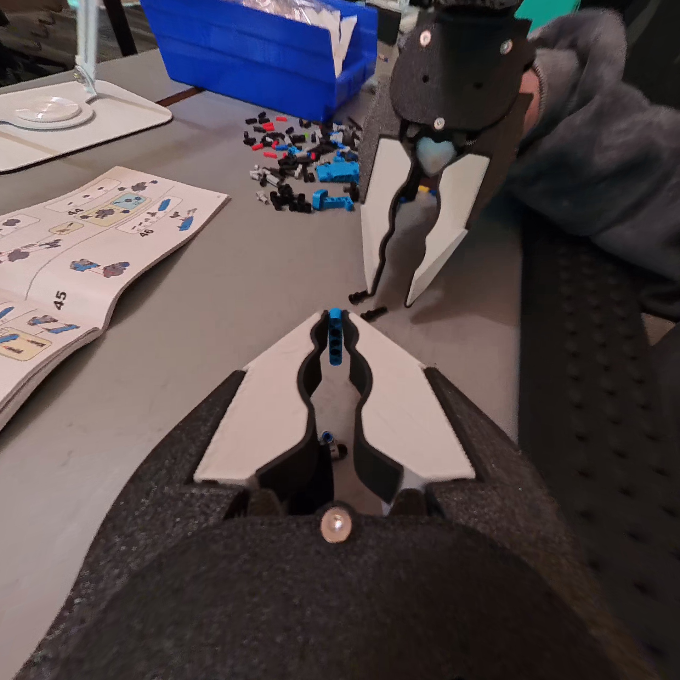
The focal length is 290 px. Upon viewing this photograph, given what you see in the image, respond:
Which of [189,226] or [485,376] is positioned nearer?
[485,376]

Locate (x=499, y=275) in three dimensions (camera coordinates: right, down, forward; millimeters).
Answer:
(157, -64, 282)

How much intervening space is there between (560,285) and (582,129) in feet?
0.387

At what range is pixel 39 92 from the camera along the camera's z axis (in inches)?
14.36

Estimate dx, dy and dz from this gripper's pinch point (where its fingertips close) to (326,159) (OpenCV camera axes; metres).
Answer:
(-0.017, -0.216, 0.210)

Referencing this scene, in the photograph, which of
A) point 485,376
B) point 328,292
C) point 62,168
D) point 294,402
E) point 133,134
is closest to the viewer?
point 294,402

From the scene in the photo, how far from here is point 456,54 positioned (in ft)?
0.523

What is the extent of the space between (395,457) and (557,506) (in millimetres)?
130

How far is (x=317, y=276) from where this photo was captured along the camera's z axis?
0.822 feet

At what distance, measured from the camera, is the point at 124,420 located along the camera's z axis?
16.6 cm

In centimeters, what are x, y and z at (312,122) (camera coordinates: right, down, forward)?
(-4.1, -32.4, 42.5)

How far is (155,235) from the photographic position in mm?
244

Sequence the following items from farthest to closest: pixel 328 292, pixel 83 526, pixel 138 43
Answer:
pixel 138 43 → pixel 328 292 → pixel 83 526

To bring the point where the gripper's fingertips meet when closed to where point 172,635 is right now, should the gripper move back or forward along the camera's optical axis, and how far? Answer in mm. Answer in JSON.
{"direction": "back", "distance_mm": 113}

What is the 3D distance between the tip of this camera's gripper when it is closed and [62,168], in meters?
0.353

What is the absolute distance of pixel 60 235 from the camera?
0.222m

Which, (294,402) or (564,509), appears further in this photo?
(564,509)

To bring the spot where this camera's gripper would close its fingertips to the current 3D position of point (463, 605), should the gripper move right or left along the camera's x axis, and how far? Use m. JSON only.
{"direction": "right", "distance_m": 0.018}

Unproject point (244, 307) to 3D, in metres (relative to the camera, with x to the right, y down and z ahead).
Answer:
(-0.074, -0.025, 0.222)

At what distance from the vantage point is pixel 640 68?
2.890ft

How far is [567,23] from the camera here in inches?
7.74

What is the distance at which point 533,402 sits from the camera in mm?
193

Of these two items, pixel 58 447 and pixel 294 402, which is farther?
pixel 58 447

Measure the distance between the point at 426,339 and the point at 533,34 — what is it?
22.9 cm

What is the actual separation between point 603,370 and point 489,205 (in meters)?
0.243

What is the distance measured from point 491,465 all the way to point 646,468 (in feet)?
0.596

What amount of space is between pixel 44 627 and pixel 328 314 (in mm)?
177
